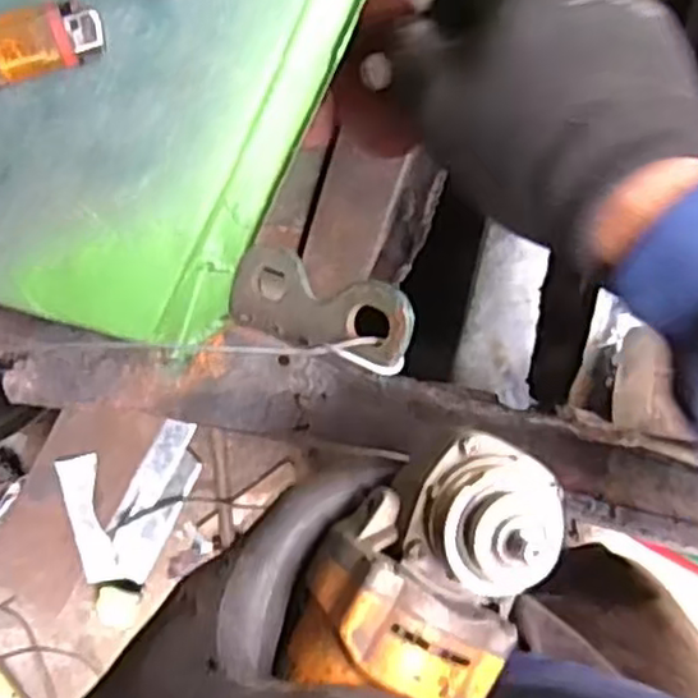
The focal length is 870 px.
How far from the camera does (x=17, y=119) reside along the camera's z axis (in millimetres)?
325

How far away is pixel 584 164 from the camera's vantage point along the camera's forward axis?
26.7 cm

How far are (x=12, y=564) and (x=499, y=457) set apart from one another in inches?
39.37

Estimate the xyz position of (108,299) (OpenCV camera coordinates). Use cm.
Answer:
(-9.6, -2.0, 33.7)

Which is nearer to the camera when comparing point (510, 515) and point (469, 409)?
point (510, 515)

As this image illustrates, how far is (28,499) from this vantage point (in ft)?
3.65

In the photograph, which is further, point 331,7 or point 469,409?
point 469,409

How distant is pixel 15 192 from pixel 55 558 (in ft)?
2.96

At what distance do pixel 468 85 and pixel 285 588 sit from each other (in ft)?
0.62

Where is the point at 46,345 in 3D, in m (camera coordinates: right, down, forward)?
(-0.130, -0.002, 0.366)

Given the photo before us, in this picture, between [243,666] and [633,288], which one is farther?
[243,666]

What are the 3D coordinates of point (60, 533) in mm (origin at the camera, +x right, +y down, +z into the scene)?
(-376, 239, 1119)

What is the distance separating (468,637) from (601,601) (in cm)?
52.5

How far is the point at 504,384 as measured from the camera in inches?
17.63

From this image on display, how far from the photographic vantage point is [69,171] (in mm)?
328

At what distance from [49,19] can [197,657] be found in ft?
0.76

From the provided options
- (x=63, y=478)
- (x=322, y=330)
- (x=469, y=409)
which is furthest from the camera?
(x=63, y=478)

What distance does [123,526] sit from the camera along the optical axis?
1.34 m

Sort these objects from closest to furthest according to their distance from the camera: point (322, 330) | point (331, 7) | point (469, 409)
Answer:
point (322, 330)
point (331, 7)
point (469, 409)

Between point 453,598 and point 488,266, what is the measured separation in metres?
0.20

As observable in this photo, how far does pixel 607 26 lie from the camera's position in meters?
0.28

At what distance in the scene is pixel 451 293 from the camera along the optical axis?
0.46 m

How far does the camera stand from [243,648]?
0.30 metres
